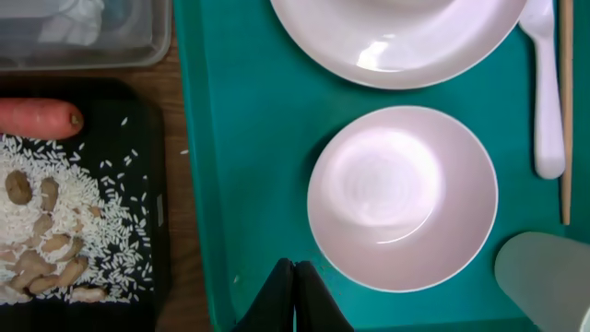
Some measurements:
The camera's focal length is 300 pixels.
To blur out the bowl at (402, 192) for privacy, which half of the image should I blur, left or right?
Right.
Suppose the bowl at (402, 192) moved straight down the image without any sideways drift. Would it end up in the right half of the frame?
Yes.
